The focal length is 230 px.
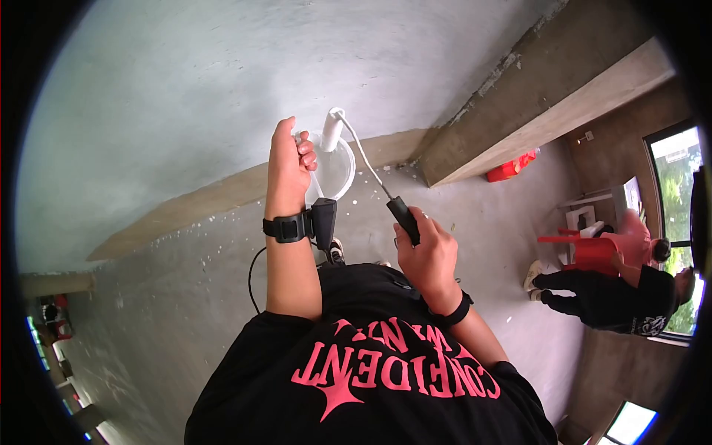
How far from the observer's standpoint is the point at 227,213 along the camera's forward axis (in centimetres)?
139.3

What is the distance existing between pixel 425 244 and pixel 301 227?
0.168 meters

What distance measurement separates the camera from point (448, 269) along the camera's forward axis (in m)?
0.303

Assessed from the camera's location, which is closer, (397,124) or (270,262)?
(270,262)

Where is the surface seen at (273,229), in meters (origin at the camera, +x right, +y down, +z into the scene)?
(-0.117, 0.006, 0.285)

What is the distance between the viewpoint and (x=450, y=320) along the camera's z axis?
301 millimetres

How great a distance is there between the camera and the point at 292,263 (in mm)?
302

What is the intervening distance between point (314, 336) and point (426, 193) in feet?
4.427

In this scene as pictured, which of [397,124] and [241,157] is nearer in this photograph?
[241,157]

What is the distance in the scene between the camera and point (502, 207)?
153.7cm

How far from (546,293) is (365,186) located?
1690 mm

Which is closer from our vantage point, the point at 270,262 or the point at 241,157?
the point at 270,262

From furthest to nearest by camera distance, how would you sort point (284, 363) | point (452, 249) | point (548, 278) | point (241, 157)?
point (548, 278), point (241, 157), point (452, 249), point (284, 363)

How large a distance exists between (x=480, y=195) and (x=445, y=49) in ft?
4.156

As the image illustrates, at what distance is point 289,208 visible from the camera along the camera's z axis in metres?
0.290

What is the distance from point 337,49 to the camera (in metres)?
0.400

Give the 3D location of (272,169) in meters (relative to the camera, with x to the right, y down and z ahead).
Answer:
(-0.117, -0.072, 0.278)

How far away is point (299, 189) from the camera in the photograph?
1.001ft

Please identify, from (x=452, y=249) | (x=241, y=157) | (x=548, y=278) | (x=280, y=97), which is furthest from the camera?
(x=548, y=278)

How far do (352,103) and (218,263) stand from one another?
1.407 m

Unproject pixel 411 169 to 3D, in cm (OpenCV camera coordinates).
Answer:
(34.0, -37.3, 149.0)

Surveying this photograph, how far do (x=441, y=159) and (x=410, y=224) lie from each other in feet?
3.191

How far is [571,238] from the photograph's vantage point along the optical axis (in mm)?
1235
